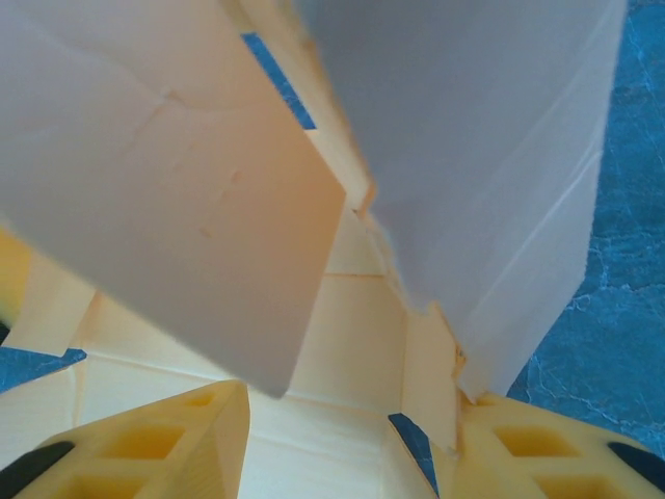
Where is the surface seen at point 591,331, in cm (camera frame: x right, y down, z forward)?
(9.9, 3.3, 15.7)

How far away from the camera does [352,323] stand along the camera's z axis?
138 mm

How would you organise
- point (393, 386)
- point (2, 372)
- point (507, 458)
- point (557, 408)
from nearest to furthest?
point (507, 458) → point (393, 386) → point (557, 408) → point (2, 372)

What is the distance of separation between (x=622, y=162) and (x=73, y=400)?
0.256 meters

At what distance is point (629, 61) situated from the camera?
174mm

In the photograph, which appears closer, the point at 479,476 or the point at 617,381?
the point at 479,476

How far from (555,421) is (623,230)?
0.406 feet

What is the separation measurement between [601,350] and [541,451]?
10.5 cm

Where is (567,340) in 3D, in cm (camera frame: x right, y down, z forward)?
(9.1, 3.7, 15.9)

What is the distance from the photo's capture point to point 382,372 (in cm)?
13.3

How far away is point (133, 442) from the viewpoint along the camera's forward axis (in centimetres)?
7.1

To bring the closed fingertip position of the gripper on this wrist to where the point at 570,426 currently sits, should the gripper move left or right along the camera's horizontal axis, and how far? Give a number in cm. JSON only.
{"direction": "right", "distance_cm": 4.0}

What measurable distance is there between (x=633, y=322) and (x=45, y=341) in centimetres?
22.6

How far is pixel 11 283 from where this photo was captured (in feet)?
0.448

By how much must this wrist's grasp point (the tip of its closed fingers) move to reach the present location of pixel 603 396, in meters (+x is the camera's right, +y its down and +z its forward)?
(0.100, 0.021, 0.058)

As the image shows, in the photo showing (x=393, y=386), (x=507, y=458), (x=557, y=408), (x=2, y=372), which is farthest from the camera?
(x=2, y=372)

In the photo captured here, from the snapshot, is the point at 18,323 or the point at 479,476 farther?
the point at 18,323

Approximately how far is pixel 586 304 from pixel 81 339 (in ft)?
0.706

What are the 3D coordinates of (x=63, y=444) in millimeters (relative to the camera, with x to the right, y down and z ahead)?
(-43, 32, 64)

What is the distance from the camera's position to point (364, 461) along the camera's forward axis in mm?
131

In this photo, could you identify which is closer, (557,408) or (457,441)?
(457,441)

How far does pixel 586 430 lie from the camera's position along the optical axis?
68 millimetres

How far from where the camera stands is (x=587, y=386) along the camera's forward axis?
0.503ft

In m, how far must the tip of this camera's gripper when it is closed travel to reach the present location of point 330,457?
0.052

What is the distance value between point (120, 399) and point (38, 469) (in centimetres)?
12.9

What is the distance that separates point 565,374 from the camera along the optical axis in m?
0.156

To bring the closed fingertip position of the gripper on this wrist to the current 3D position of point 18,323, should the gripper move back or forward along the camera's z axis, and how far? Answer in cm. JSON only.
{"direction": "forward", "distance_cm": 4.4}
